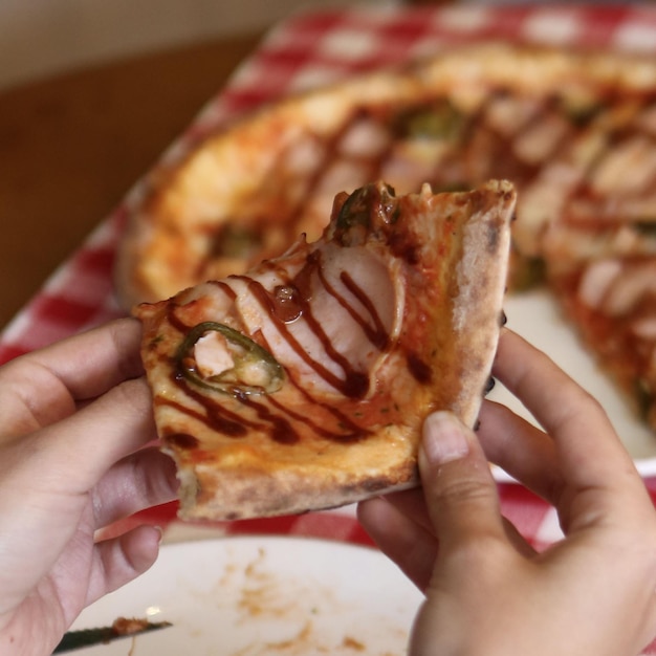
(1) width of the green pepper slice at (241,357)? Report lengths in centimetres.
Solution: 1.7 centimetres
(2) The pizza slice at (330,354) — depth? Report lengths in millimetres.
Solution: 408 millimetres
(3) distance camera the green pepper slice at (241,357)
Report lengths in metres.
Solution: 0.400 metres
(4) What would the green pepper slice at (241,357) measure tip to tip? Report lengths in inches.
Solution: 1.2 inches
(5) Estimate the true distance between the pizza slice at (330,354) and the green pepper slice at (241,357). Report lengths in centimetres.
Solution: 2.6 centimetres
